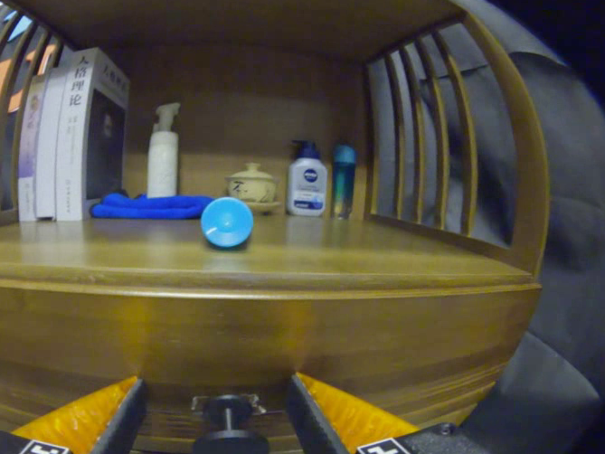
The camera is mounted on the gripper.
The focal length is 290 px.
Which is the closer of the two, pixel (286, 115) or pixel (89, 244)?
Should be pixel (89, 244).

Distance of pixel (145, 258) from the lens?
It's about 129 mm away.

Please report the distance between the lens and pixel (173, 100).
That's 405 mm.

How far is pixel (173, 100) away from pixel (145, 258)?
Estimated: 399 mm.

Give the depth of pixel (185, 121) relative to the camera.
It's about 417 mm away.

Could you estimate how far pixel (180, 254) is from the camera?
It's 144 mm away.

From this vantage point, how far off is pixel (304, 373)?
Roughly 133 mm from the viewpoint.

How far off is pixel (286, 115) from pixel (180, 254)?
Around 399 mm, point to point.

